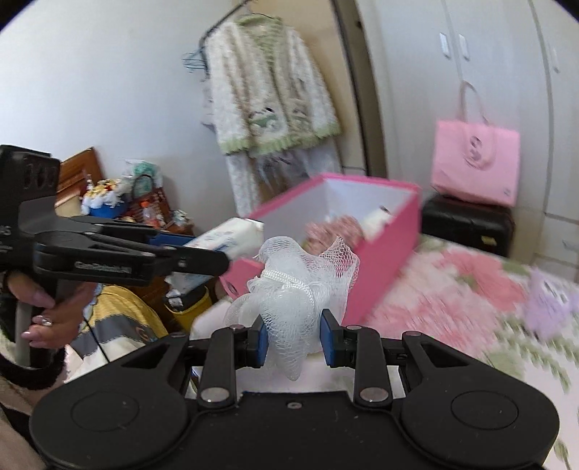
the depth at the fluffy cardigan at (x=271, y=90)?
[a] 1545mm
[b] 947mm
[c] 2518mm
[d] 581mm
Answer: b
Is the distance from the camera to the black case at (x=466, y=224) smaller than the distance from the camera to pixel (x=65, y=183)?
[a] No
[b] Yes
Answer: b
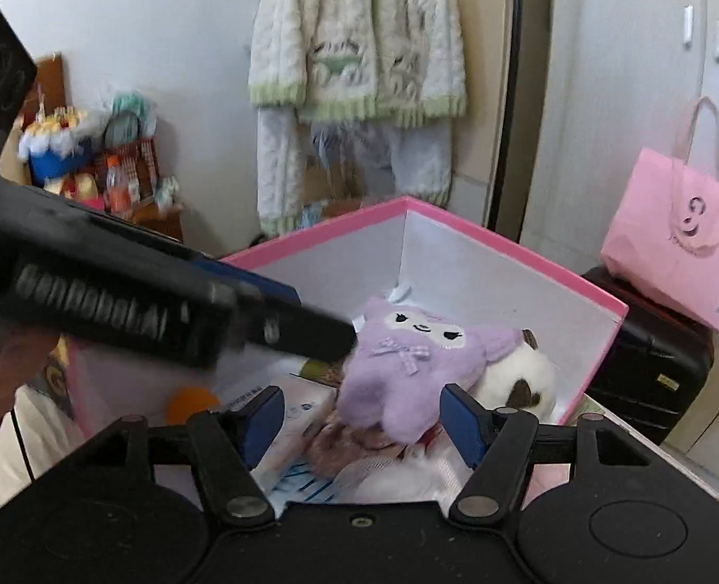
the depth at pixel (x=142, y=283)?
[a] 76mm
[b] 37mm
[c] 18mm
[d] 157mm
Answer: a
Is the distance from the camera to the purple plush at (x=407, y=359) smaller than the distance from the camera to pixel (x=51, y=142)?
[a] Yes
[b] No
Answer: a
